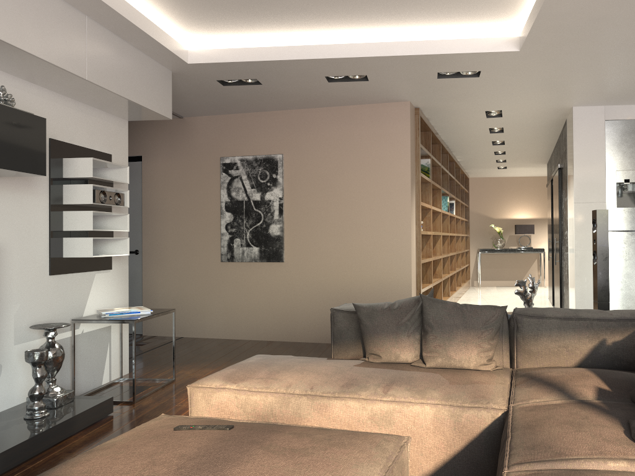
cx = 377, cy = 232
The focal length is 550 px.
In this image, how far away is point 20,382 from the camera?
332 centimetres

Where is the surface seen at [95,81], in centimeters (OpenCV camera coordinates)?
(-179, -96, 347)

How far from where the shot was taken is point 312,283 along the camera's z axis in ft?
19.0

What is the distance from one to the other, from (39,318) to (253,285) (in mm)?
2612

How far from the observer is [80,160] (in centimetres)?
370

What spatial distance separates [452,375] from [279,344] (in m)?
3.34

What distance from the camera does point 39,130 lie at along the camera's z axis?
2.96 meters

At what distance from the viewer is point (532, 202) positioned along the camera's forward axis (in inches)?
488

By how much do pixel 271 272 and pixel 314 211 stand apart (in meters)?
0.82

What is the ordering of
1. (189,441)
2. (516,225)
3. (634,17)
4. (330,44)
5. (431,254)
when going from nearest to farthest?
(189,441), (634,17), (330,44), (431,254), (516,225)

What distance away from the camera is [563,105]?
577cm

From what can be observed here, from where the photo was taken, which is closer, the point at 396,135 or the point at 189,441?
the point at 189,441

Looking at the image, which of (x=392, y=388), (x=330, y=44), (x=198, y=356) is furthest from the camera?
(x=198, y=356)

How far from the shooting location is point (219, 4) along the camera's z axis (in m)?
3.68

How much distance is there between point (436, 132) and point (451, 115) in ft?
2.96

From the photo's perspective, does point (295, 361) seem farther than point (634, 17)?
No

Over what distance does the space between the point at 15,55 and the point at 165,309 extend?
6.68 feet

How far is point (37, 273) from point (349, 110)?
331 centimetres

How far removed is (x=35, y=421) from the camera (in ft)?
9.78

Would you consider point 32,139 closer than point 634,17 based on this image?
Yes

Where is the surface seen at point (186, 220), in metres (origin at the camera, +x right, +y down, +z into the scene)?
(-2.17, -0.13, 6.20)

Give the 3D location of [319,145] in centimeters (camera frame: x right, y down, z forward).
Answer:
(-61, -92, 580)

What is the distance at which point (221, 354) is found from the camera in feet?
17.1
